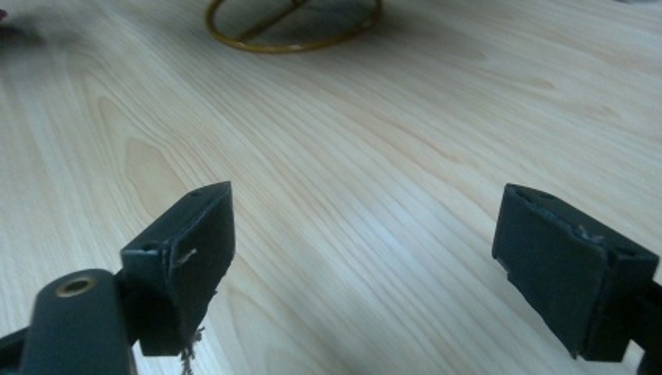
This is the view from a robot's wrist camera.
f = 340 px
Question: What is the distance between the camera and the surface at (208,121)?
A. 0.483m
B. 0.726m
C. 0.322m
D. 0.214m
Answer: D.

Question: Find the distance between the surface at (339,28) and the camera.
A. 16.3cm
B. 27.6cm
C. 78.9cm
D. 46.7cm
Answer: B.

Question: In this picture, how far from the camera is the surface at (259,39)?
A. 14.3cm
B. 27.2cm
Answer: B.

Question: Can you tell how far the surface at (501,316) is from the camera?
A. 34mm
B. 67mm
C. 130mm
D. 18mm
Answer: C.

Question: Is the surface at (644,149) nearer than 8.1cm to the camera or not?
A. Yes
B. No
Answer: B.

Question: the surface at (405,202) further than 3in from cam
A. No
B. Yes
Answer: B.

